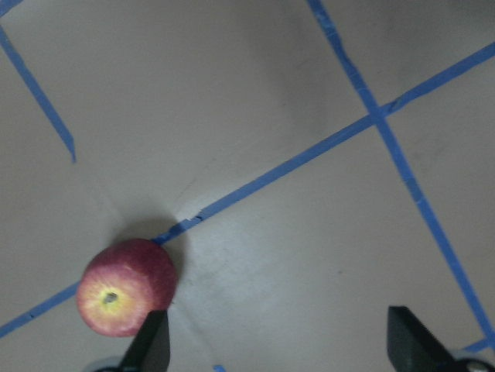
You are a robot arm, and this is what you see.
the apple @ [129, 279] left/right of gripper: left
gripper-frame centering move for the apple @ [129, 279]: left: 10.6 cm, then down: 2.9 cm
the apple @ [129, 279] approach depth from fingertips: 11.9 cm
